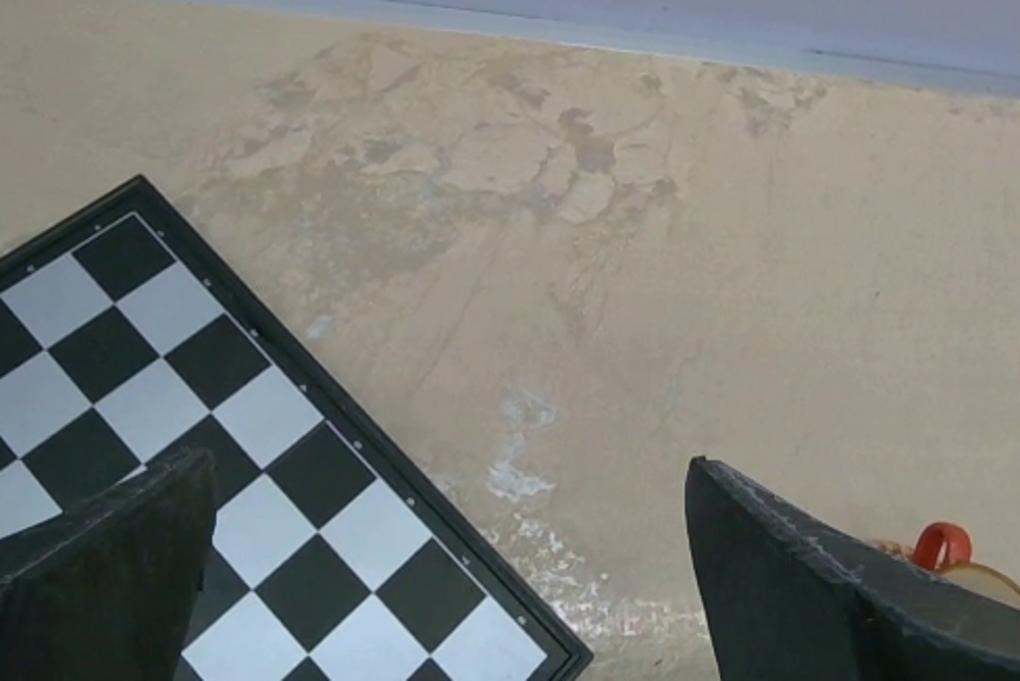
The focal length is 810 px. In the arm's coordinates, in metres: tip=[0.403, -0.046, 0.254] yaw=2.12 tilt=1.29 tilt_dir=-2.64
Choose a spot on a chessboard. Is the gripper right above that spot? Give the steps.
Chessboard: pixel (371, 659)
Going straight down, the gripper lands at: (387, 621)
Offset right in the picture ≈ -0.006 m
Offset up in the picture ≈ -0.015 m
Picture right, in the arm's axes = (cos(yaw), sin(yaw)) = (cos(2.12), sin(2.12)) = (-0.522, 0.853)
Picture up, in the arm's axes = (-sin(yaw), cos(yaw)) = (-0.853, -0.522)
Move = offset right × picture right + offset up × picture up = -0.006 × (-0.522, 0.853) + (-0.015) × (-0.853, -0.522) = (0.016, 0.003) m
Goal = tip + move = (0.403, -0.046) + (0.016, 0.003) = (0.419, -0.043) m
Distance to move = √(0.016² + 0.003²) = 0.016 m
Lined up (within 0.02 m)? 0.016 < 0.02, so yes
